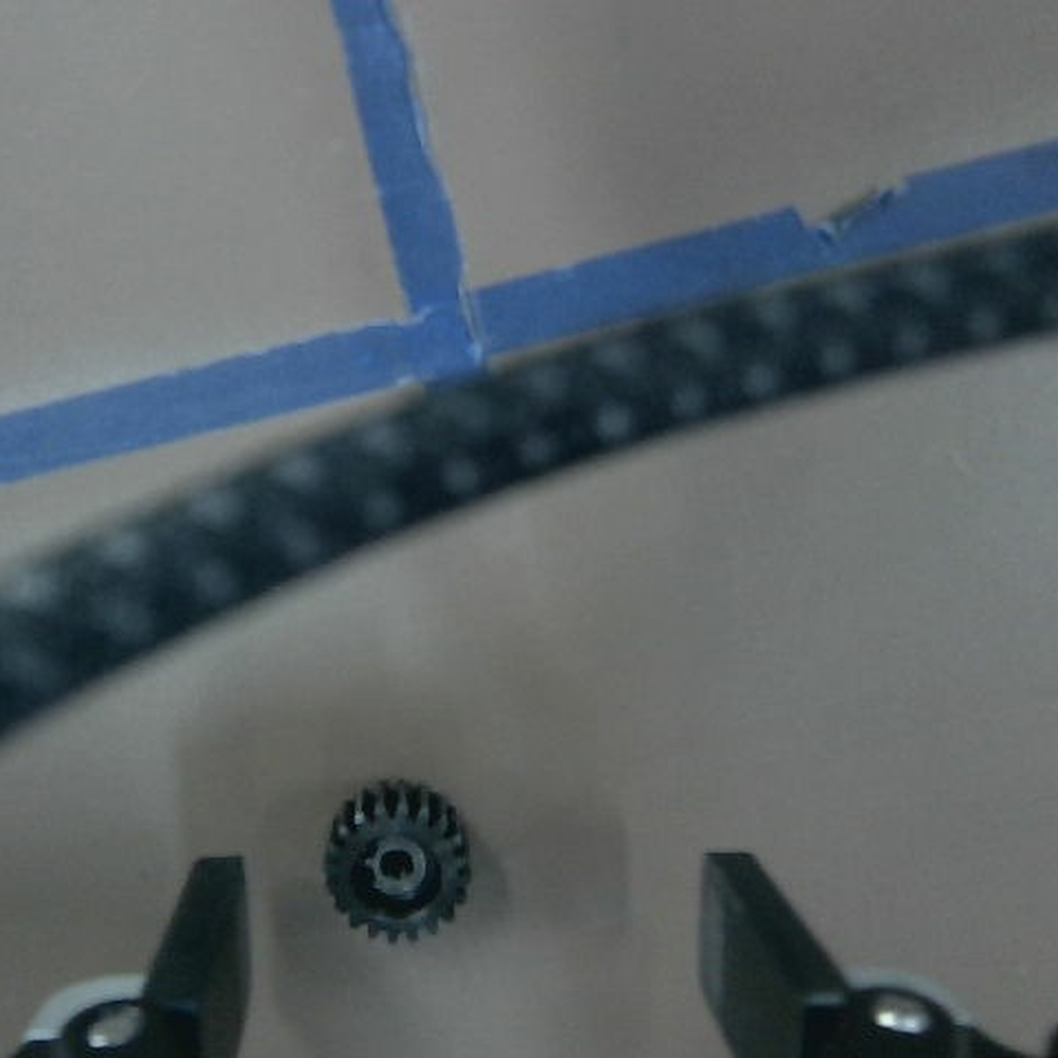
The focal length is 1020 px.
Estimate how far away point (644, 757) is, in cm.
15.8
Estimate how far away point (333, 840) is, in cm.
15.3
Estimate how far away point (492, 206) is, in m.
0.15
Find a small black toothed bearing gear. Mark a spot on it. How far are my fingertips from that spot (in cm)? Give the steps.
Where the fingertips would meet: pixel (470, 899), depth ≈ 16.0 cm
Small black toothed bearing gear: pixel (397, 847), depth ≈ 15.2 cm
Ahead = object depth - fingertip depth = 15.2 - 16.0 = -0.8 cm
Right of the fingertips ≈ -1.2 cm
Down from the fingertips ≈ -1.1 cm
Distance = √(ahead² + right² + down²) = √((-0.8)² + (-1.2)² + (-1.1)²) = 1.8 cm
